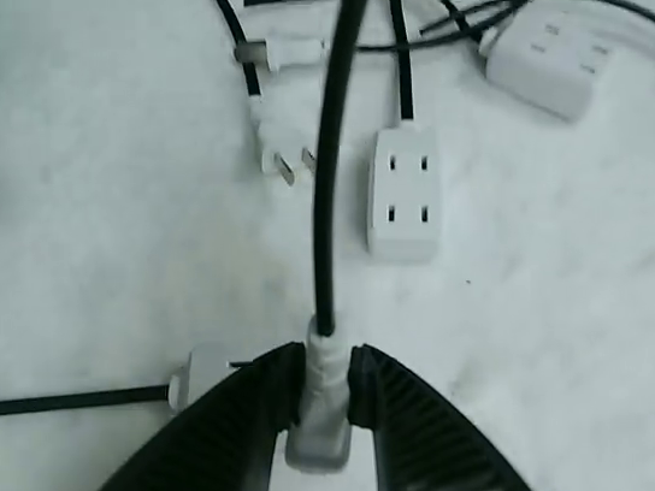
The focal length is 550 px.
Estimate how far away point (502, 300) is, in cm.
20.6
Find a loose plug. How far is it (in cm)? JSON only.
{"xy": [283, 153], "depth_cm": 22.9}
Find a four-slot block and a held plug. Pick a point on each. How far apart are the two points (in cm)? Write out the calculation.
Four-slot block: at (403, 189), depth ≈ 21.3 cm
Held plug: at (318, 407), depth ≈ 12.5 cm
Gap across the image ≈ 7.0 cm
Depth gap = 21.3 - 12.5 = 8.8 cm
Straight-line distance = √(gap across the image² + depth gap²) = √(7.0² + 8.8²) = 11.2 cm
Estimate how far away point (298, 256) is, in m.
0.221
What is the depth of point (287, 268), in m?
0.219
